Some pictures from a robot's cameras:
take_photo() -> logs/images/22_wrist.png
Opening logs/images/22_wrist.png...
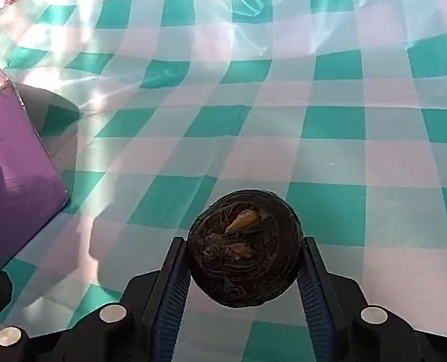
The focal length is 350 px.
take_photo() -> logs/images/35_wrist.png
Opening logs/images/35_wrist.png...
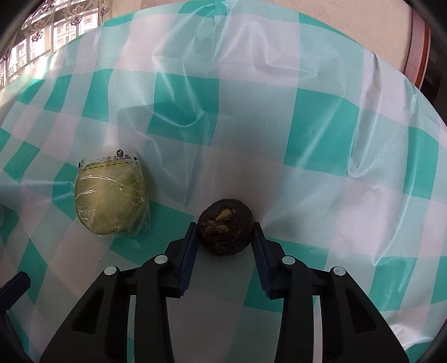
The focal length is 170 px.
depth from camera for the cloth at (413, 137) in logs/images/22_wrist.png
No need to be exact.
267 millimetres or so.
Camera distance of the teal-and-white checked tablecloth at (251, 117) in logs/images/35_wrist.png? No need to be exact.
It's roughly 115 millimetres from the lens.
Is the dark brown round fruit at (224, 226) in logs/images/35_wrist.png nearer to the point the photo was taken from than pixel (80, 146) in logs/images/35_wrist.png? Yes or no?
yes
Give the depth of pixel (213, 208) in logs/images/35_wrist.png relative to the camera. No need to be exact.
Maybe 117 millimetres.
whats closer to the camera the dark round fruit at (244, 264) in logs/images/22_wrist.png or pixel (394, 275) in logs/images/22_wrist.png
The dark round fruit at (244, 264) in logs/images/22_wrist.png is closer.
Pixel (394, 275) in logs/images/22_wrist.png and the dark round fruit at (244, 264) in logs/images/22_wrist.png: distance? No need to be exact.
My estimate is 121 millimetres.
